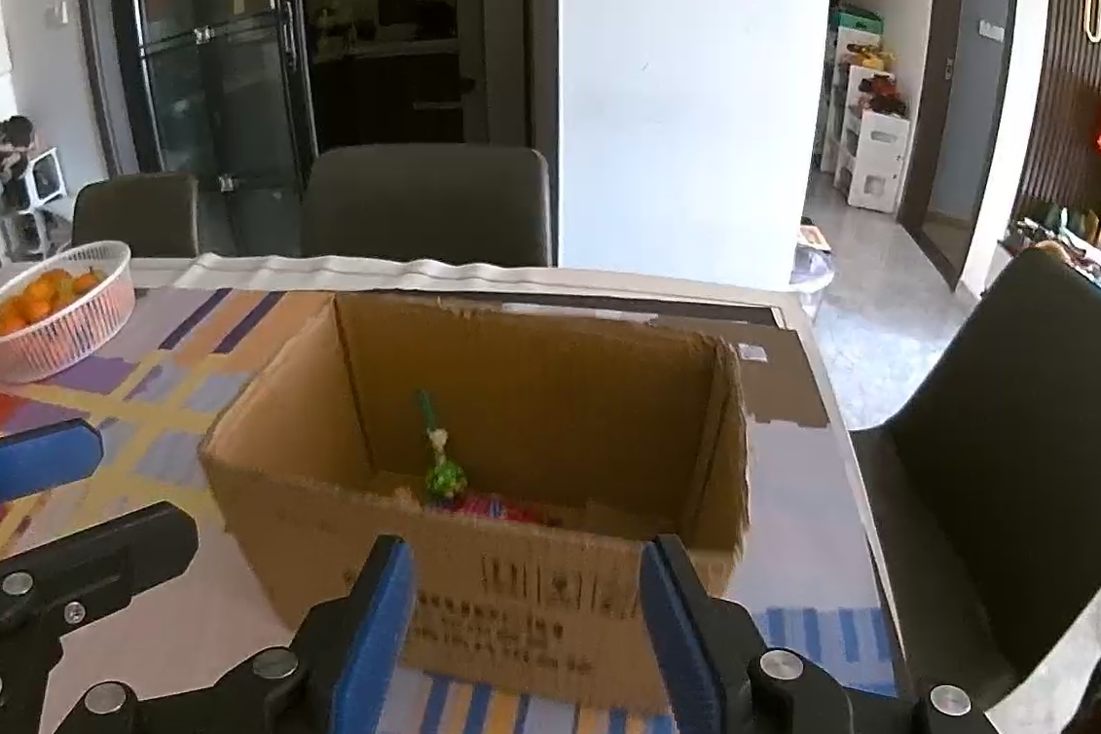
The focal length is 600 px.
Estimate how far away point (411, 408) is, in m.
0.39
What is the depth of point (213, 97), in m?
1.56
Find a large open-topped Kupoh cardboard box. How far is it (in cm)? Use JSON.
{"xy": [612, 426], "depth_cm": 35.6}
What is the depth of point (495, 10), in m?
1.34
